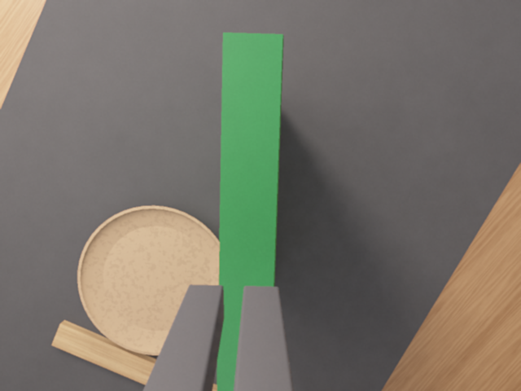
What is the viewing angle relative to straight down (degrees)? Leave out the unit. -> 7
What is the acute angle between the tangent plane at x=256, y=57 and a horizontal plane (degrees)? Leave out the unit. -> 0
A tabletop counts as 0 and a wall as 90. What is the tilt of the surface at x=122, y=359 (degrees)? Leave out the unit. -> 0
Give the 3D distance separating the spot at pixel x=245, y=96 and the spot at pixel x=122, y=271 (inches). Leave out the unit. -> 10
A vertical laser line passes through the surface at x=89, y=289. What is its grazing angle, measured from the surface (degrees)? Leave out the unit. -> 65
